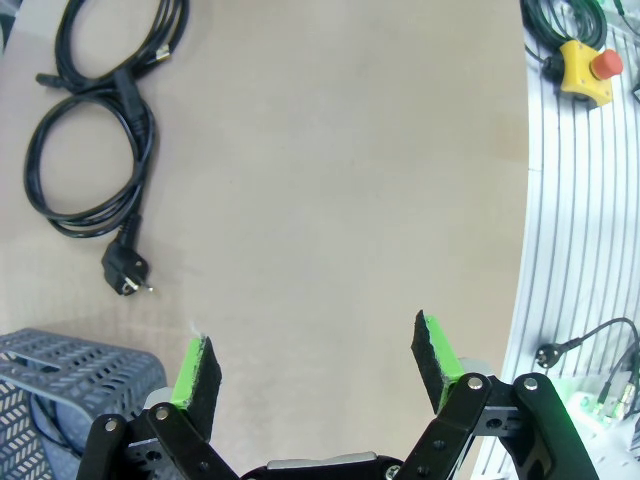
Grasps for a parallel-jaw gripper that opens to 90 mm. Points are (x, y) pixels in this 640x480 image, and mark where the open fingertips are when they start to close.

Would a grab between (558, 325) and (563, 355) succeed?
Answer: Yes

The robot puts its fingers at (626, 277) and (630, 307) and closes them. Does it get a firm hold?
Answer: No

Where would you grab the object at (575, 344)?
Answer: [[558, 324], [564, 356]]

